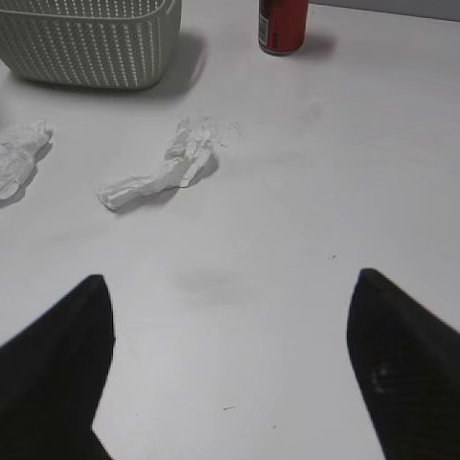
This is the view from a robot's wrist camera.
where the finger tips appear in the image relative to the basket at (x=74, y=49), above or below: below
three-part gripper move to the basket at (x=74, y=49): left 15 cm, up 3 cm and forward 40 cm
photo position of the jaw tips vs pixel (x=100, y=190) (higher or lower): lower
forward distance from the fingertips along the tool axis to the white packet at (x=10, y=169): 30 cm
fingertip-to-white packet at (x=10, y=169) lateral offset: left 19 cm
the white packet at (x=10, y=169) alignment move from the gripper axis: left 19 cm and down 7 cm
